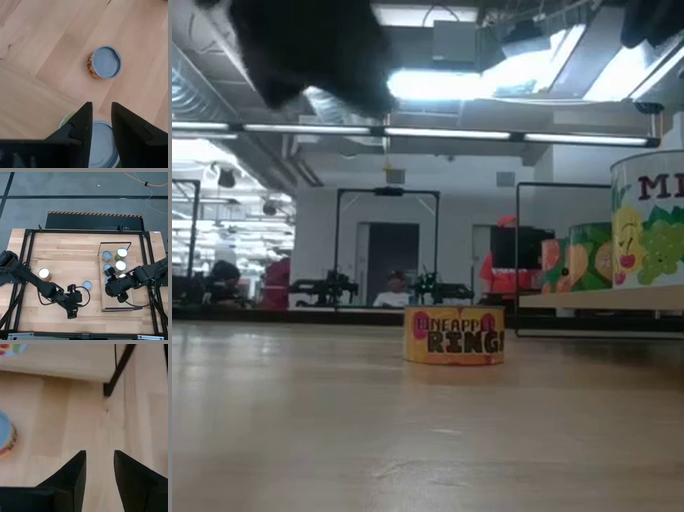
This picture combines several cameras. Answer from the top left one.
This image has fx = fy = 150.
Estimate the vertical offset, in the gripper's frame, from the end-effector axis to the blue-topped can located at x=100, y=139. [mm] 64 millimetres down
